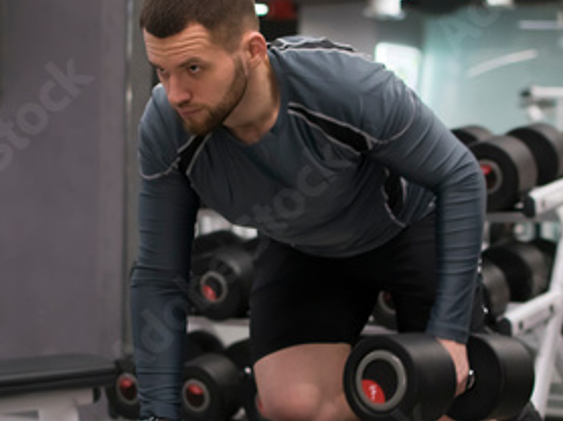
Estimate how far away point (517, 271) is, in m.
3.652
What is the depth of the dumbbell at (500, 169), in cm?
350.2
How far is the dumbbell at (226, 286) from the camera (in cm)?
389.8
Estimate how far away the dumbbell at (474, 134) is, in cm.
390.8
